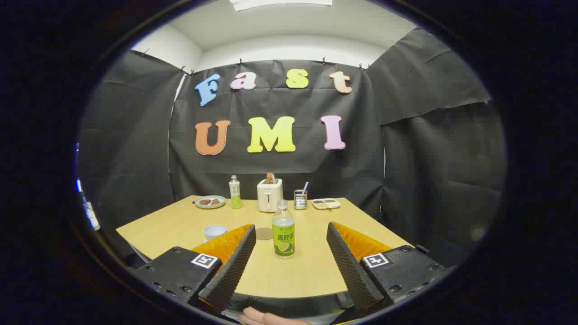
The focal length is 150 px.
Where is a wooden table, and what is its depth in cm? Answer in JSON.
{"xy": [311, 271], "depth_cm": 26.7}
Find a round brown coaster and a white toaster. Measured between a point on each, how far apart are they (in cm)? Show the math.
Round brown coaster: at (264, 233), depth ~ 48.7 cm
White toaster: at (270, 194), depth ~ 69.9 cm
Offset across the image ~ 13.1 cm
Depth offset = 69.9 - 48.7 = 21.2 cm
Straight-line distance = sqrt(offset across the image**2 + depth offset**2) = sqrt(13.1**2 + 21.2**2) = 24.9 cm
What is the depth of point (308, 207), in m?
0.782
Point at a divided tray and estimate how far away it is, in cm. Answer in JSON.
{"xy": [326, 203], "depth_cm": 77.8}
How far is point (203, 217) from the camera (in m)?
0.557
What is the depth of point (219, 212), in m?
0.662
